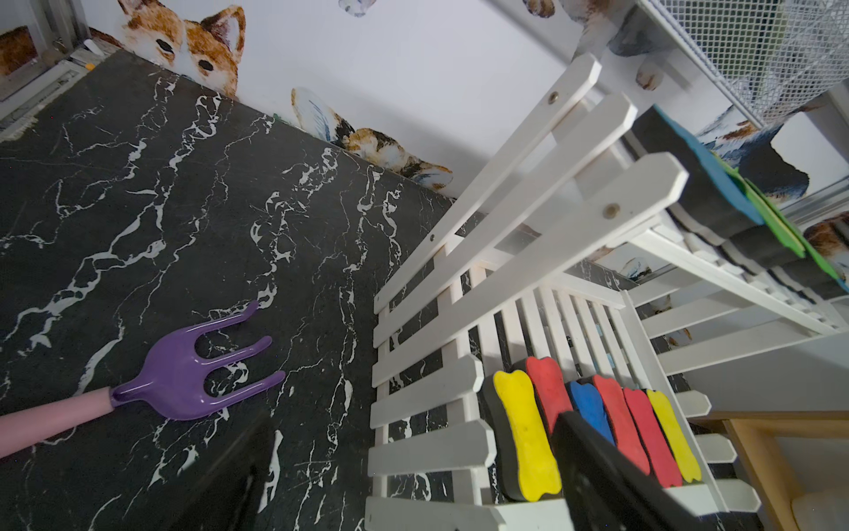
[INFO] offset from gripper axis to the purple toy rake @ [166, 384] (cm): left by 19.1; down by 9.5
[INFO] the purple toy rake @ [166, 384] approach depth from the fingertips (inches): 3.9
